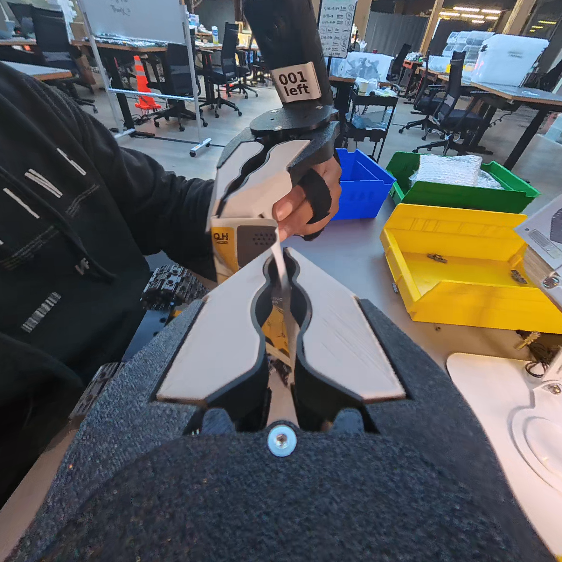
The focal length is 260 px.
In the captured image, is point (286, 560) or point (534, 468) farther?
point (534, 468)

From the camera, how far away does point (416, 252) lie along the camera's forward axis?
533 millimetres

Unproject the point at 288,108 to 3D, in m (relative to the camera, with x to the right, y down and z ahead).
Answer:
(0.007, -0.157, 0.227)

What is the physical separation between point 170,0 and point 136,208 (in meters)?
2.829

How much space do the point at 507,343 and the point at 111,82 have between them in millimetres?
4086

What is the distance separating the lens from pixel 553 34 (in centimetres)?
435.5

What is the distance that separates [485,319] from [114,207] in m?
0.563

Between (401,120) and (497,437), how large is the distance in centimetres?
548.3

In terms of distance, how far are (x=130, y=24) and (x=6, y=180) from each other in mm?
3093

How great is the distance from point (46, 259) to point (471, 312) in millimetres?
541

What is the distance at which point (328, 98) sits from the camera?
0.223m

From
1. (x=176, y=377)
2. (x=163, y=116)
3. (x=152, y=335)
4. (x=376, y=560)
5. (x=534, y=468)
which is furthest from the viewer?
(x=163, y=116)

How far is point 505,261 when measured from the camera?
53.0 centimetres

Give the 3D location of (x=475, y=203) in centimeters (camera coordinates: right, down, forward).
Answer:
(45.6, -18.3, 58.7)

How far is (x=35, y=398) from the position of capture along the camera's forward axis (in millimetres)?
242

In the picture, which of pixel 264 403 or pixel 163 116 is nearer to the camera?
pixel 264 403

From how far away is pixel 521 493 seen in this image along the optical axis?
254 millimetres

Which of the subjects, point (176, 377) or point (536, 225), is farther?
point (536, 225)

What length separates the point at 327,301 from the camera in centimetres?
9.5

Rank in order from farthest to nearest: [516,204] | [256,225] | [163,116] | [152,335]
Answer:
1. [163,116]
2. [516,204]
3. [152,335]
4. [256,225]

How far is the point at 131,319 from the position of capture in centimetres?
32.4

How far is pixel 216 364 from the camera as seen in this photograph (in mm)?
72

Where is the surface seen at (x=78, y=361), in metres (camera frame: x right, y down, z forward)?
(-0.210, 0.082, 0.271)
